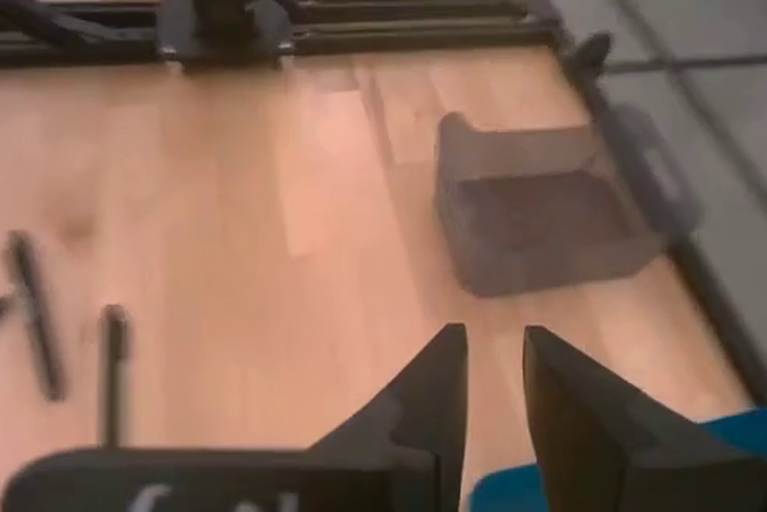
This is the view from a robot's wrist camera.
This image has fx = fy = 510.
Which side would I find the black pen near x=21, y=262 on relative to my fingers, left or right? left
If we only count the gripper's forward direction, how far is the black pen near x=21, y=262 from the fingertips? 10.0 inches
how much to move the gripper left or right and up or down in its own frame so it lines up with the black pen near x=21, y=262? left 12.9 inches, then down 2.6 inches
